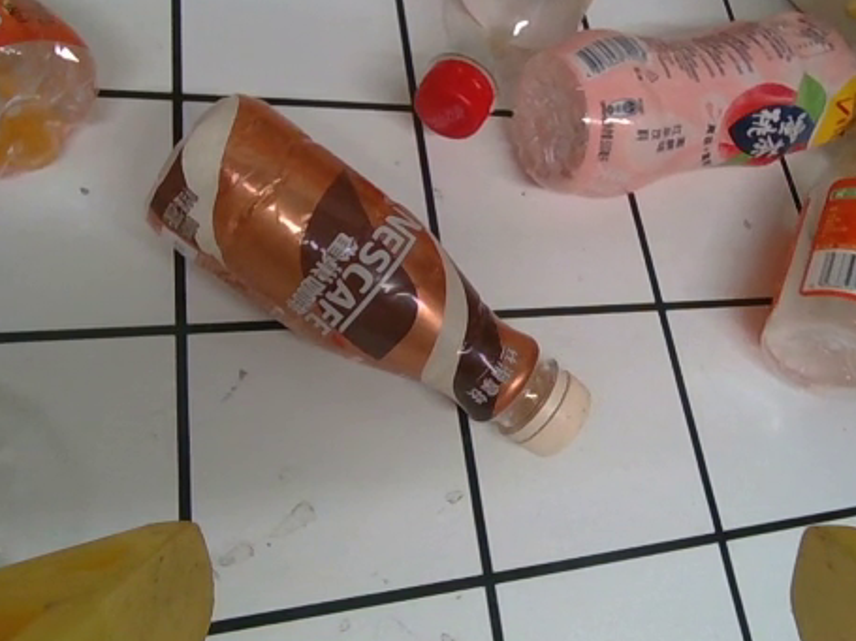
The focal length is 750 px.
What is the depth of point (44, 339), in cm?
24.9
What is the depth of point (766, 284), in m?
0.359
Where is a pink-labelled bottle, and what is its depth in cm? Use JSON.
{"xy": [618, 111], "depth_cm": 29.5}
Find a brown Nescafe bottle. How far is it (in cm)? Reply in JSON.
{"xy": [254, 200], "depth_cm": 22.8}
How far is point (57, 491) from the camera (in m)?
0.233
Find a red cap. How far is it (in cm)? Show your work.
Position in the image: (454, 98)
Edges: (433, 130), (477, 64)
Size in the image = √((477 − 433)² + (130 − 64)²) = 79 px
Actual size ≈ 3.2 cm
Distance from the camera = focal length × actual size ÷ size in the image = 750 × 3.2 ÷ 79 = 30.4 cm
